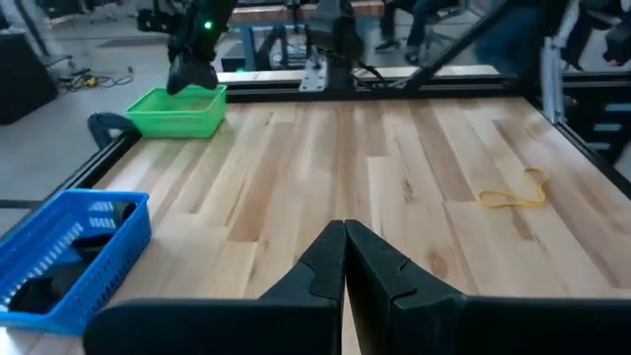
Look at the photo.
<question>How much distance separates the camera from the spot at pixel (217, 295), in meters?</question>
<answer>about 0.318 m</answer>
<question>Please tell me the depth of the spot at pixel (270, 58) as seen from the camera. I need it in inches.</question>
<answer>about 84.0 in</answer>
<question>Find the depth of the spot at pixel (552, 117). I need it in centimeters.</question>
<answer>about 54.0 cm</answer>
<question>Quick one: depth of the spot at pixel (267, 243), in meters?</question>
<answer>about 0.368 m</answer>
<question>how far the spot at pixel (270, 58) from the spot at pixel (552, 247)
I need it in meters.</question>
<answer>about 2.078 m</answer>
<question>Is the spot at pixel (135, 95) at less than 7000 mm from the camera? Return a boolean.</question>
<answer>true</answer>
